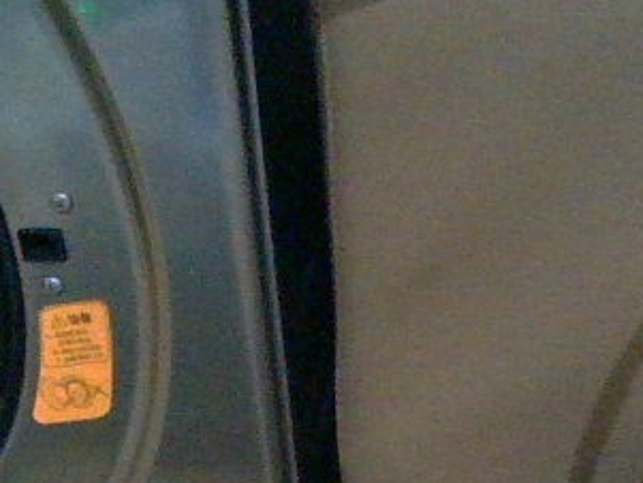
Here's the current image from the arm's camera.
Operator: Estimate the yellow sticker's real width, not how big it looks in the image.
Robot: 1.3 inches wide.
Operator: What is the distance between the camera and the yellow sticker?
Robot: Close to 14.9 inches.
